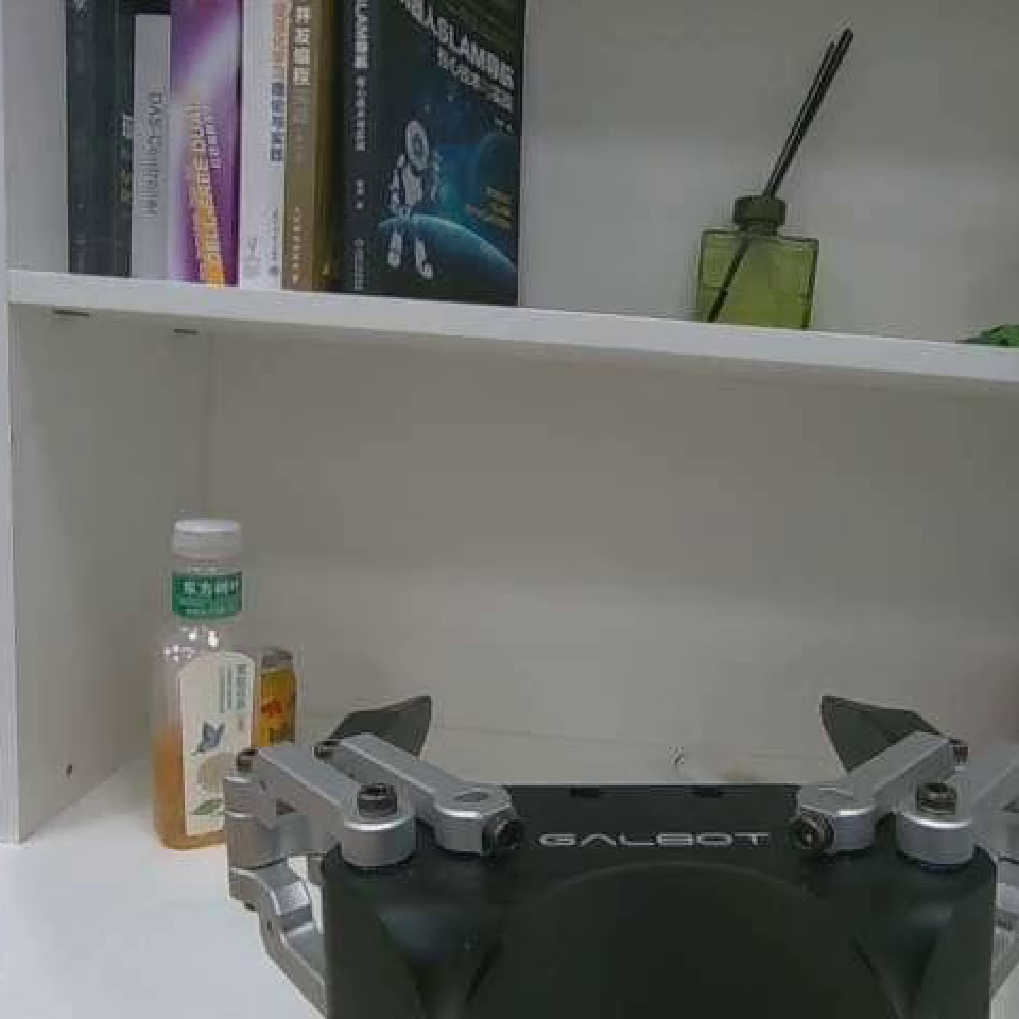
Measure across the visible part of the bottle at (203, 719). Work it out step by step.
Real size ≈ 20.2 cm
Endpoints: (203, 521), (203, 843)
Apparent size = 843 - 521 = 322 px
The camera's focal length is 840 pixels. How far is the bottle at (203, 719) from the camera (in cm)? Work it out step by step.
Depth = focal length * real size / apparent size = 840 * 20.2 / 322 = 52.7 cm
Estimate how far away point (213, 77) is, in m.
0.50
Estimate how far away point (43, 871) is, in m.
0.49
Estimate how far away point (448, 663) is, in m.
0.73
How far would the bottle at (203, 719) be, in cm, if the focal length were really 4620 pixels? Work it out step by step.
Depth = focal length * real size / apparent size = 4620 * 20.2 / 322 = 289.8 cm
